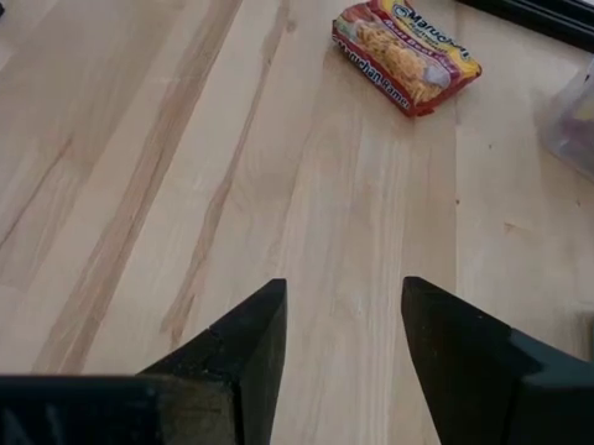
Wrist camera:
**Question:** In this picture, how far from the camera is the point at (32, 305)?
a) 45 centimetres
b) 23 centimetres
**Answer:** b

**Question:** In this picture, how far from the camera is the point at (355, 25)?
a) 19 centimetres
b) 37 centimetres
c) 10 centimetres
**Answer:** b

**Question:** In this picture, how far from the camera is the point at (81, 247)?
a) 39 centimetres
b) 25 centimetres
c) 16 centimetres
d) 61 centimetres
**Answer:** b

